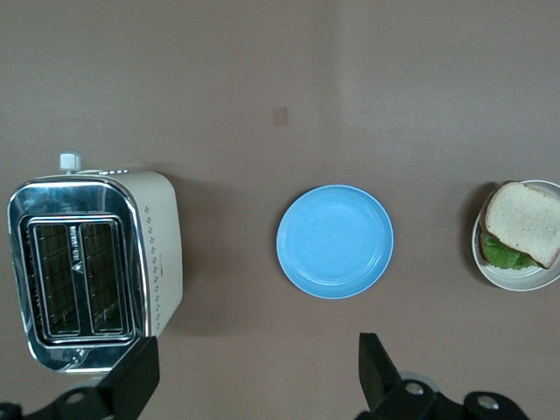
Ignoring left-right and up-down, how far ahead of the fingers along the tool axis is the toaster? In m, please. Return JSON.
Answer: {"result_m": 0.24}
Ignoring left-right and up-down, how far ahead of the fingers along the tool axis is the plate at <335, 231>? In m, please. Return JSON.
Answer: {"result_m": 0.42}
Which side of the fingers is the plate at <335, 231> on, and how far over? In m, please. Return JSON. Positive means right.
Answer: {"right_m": 0.10}
